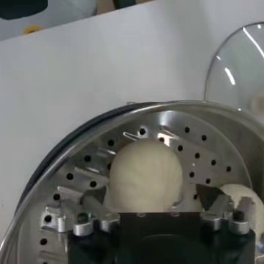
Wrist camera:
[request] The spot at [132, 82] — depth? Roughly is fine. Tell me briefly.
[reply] Around 16 inches.
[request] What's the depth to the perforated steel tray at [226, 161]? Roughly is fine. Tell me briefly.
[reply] The camera is 11 inches from the perforated steel tray at [226, 161].
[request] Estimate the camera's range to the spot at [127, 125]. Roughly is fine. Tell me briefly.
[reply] About 10 inches from the camera.
